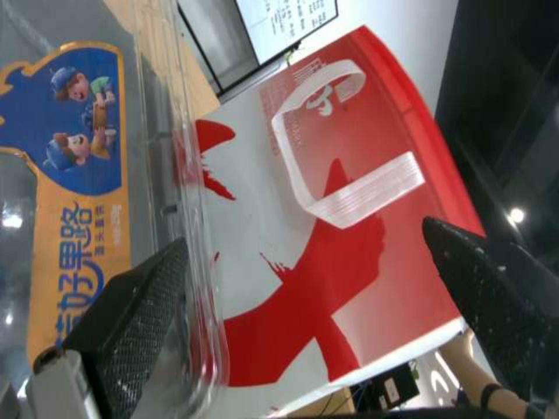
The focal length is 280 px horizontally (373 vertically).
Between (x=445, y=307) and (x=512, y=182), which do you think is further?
(x=512, y=182)

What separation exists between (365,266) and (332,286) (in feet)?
0.104

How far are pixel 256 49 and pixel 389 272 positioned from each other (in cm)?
297.3

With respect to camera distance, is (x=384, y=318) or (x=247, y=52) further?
(x=247, y=52)

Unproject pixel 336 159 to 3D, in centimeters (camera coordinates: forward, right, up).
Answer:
(27.6, 5.6, 4.0)

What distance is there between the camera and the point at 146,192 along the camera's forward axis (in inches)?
11.75

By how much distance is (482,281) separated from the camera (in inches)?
3.34

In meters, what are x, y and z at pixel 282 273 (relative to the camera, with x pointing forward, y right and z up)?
(0.268, 0.004, -0.042)

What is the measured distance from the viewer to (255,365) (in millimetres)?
256

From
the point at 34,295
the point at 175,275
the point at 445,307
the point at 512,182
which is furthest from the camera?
the point at 512,182

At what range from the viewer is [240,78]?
327.6 cm

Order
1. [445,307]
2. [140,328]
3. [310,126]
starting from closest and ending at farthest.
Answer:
[140,328], [445,307], [310,126]

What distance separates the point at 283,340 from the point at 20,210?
20.0cm

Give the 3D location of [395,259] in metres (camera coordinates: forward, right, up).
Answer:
(0.241, 0.099, -0.029)

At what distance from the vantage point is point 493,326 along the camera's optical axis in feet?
0.268

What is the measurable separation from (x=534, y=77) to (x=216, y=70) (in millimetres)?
3595

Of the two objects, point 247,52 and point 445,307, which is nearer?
point 445,307

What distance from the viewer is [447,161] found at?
24.3cm

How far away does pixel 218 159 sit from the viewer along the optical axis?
1.121ft

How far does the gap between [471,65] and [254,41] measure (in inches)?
117.22

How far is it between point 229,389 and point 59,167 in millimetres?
192

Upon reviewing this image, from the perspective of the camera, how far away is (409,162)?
23.1 cm

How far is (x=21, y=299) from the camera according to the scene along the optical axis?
0.506 ft
